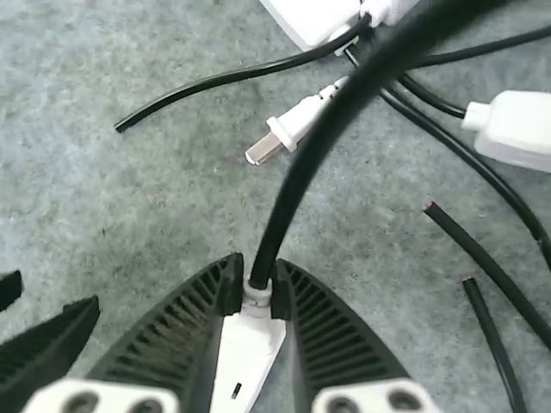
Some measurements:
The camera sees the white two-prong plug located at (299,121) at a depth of 169 mm.
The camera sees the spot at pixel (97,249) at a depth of 213 mm.
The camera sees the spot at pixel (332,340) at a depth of 92 mm.
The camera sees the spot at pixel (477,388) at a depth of 159 mm.
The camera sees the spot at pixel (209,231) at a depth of 202 mm.
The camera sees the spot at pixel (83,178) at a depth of 224 mm.
